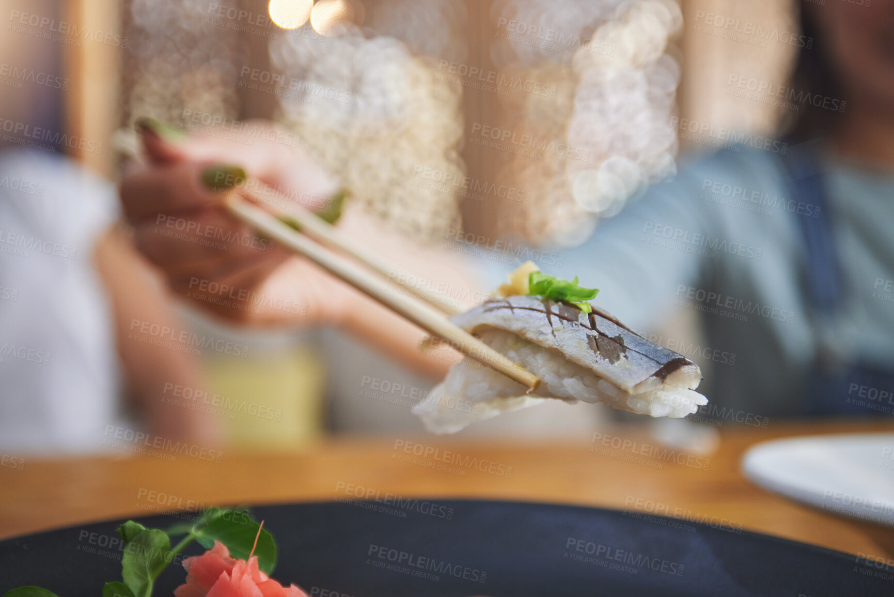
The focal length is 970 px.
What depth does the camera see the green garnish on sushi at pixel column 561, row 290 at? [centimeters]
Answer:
26.1 cm
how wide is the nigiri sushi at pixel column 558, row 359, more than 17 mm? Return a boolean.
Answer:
true
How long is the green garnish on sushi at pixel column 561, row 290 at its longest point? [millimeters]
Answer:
18 mm
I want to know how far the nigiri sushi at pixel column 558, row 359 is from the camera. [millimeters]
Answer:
264 mm
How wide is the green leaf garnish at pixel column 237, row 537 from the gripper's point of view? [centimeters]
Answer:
1.9 cm
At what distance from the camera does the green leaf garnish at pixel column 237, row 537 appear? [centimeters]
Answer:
24.5 cm
